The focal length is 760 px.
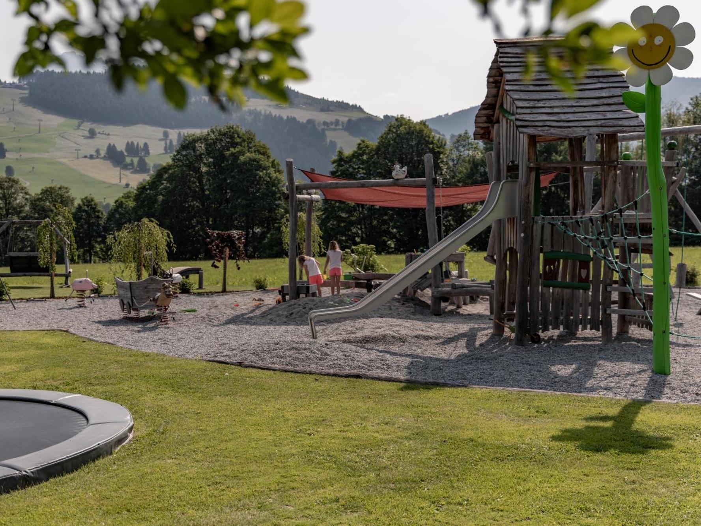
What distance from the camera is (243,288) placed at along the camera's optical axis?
21.6 metres

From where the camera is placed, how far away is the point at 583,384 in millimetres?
7783

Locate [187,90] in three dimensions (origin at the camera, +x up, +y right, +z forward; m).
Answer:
(0.33, -0.31, 1.46)

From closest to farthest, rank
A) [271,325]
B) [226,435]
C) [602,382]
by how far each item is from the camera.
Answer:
1. [226,435]
2. [602,382]
3. [271,325]

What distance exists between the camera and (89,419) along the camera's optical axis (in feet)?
19.7

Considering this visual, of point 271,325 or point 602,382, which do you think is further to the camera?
point 271,325

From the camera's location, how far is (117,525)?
4.04m

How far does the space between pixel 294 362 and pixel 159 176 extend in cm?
4300

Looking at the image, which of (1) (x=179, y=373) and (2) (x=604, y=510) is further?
(1) (x=179, y=373)

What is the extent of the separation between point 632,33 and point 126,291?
1338 centimetres

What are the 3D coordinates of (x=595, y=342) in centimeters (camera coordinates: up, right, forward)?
(-109, 336, 1046)

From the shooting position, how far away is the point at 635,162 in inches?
394

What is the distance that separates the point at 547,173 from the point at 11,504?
12963mm

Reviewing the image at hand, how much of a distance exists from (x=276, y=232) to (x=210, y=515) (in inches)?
1517

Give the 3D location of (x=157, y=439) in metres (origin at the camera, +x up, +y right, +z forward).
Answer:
(-1.36, -1.48, 5.82)

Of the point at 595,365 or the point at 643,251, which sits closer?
the point at 595,365

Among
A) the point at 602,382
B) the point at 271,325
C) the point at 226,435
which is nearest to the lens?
the point at 226,435

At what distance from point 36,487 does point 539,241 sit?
24.0ft

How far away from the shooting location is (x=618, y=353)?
9.42m

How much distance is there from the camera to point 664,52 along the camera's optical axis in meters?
7.93

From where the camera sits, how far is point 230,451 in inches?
213

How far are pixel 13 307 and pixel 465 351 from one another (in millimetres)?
11281

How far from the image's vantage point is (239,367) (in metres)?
8.91
